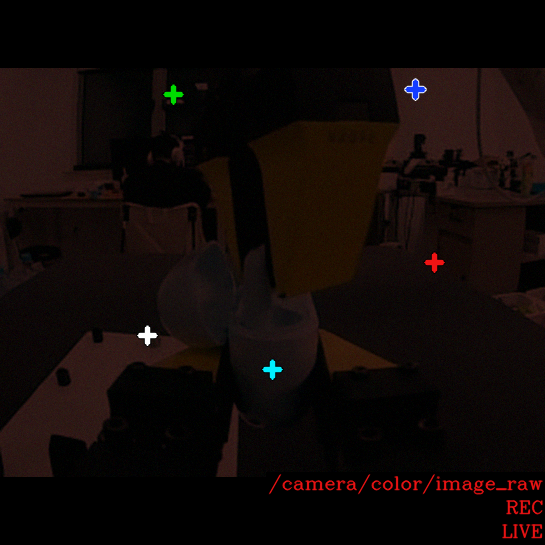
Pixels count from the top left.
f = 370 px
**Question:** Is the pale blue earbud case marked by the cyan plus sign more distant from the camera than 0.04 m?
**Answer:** Yes.

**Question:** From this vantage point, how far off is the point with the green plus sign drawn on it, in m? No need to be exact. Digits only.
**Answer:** 2.77

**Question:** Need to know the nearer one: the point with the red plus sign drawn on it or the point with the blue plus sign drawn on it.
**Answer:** point with the red plus sign drawn on it

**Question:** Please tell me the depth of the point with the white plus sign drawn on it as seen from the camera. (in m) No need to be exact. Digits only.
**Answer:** 0.36

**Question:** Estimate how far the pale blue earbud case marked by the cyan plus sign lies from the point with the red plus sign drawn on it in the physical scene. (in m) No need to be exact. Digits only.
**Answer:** 2.11

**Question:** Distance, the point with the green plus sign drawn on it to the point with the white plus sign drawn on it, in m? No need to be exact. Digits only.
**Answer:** 2.96

